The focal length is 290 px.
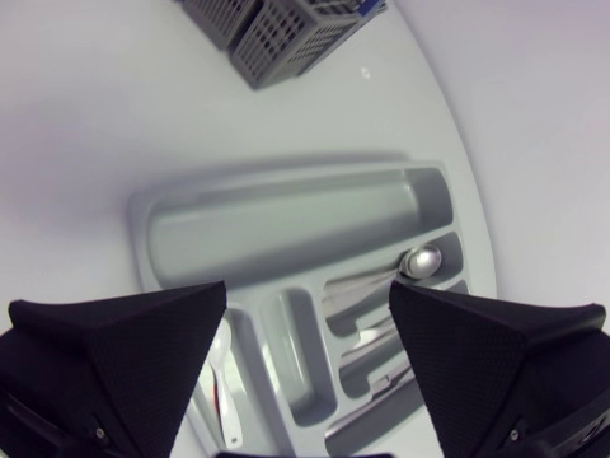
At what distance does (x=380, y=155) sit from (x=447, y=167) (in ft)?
0.61

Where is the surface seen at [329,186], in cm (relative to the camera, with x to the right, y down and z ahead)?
(2.4, -4.2, 28.3)

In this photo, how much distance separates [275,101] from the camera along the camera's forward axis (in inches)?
11.27

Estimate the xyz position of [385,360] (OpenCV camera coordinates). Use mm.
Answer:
(87, 145, 285)

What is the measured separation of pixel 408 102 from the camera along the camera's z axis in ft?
1.43

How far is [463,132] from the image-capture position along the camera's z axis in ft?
1.76

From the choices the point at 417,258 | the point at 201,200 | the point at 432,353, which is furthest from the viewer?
the point at 417,258

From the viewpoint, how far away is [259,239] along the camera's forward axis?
251 mm

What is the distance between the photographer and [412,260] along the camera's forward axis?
13.23 inches

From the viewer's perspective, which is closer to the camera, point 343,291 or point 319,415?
point 319,415

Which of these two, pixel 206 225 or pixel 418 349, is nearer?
pixel 418 349

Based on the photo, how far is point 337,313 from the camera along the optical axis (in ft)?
0.92

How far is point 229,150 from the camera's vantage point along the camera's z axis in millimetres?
250

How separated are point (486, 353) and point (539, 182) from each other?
578mm

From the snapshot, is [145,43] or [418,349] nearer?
[418,349]

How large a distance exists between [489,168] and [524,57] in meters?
0.25

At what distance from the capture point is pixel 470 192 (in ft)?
1.66

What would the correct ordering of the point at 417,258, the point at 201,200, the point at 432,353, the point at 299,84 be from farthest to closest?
1. the point at 417,258
2. the point at 299,84
3. the point at 201,200
4. the point at 432,353

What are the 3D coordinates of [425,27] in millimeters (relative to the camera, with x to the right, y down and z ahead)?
(280, -468, 512)

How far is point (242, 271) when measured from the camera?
23.7cm

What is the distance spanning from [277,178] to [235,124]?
0.279 feet

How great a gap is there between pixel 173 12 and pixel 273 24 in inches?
5.73

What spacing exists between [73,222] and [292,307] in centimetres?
19.3
